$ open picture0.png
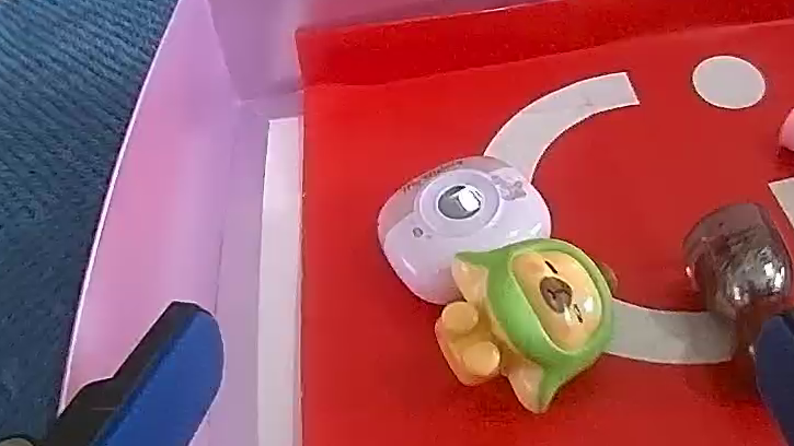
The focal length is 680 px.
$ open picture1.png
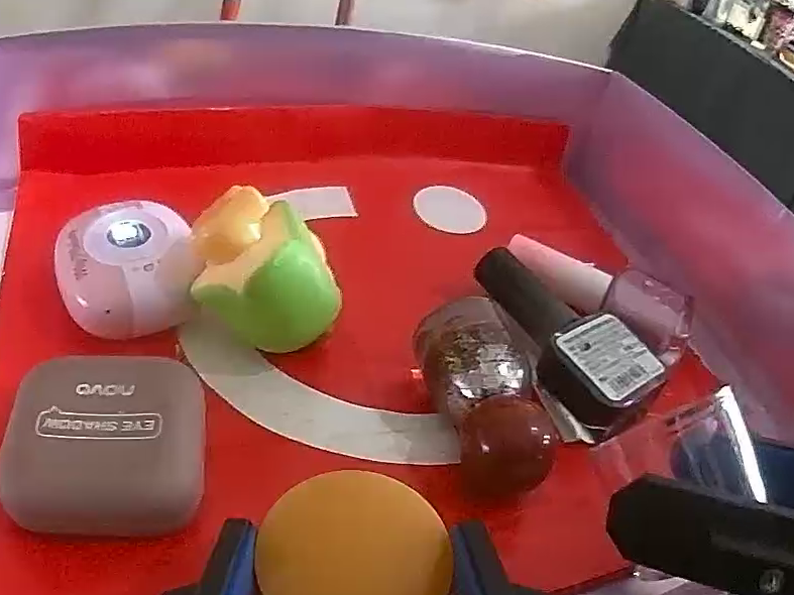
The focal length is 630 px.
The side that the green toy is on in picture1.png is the left.
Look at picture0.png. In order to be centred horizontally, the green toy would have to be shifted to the left.
